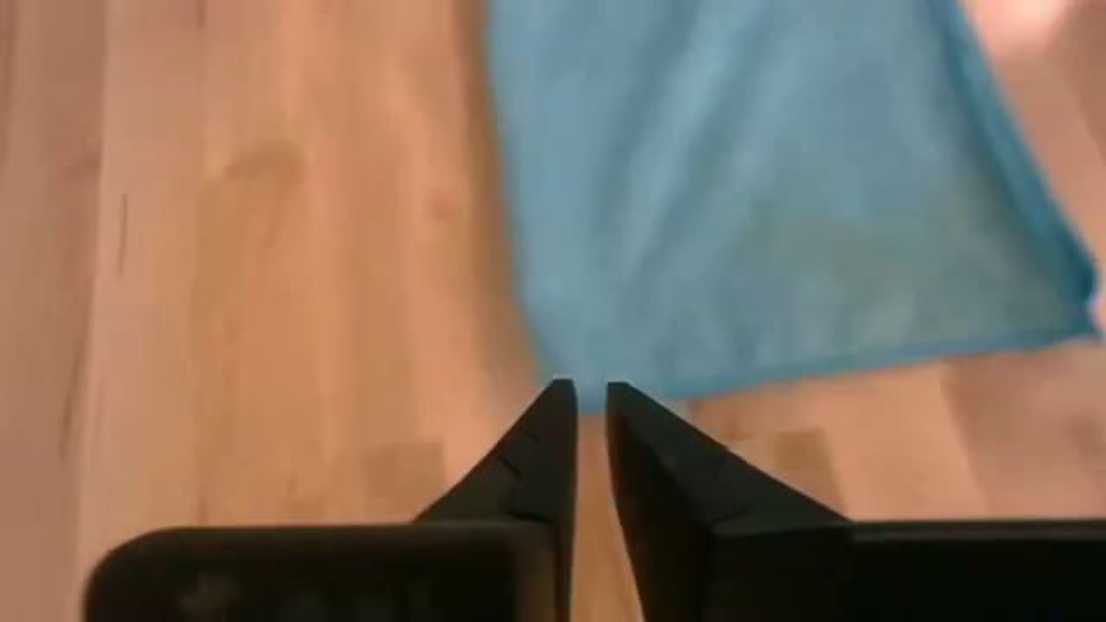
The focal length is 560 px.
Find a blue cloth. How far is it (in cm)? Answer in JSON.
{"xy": [781, 208], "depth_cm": 21.1}
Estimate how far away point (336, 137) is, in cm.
23.3
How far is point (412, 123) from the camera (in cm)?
23.2
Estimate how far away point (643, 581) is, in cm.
8.1
